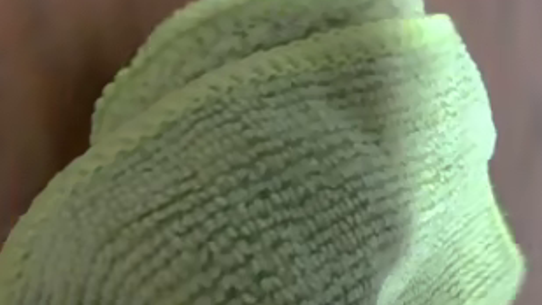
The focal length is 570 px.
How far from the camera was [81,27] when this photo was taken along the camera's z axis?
0.12 m

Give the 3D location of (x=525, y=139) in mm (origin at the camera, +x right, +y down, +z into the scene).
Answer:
(117, -6, 257)

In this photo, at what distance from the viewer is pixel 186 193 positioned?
3.11 inches

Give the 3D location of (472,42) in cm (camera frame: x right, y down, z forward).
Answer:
(7.9, -4.3, 21.9)

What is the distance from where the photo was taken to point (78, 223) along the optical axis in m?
0.08

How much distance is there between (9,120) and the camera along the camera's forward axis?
10.7 centimetres

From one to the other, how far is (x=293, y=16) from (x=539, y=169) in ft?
0.72

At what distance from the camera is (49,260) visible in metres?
0.08

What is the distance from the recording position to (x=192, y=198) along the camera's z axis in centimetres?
7.9

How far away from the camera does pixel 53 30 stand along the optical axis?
11.1cm

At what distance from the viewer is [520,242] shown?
0.26 meters

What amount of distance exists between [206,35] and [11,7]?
0.04m
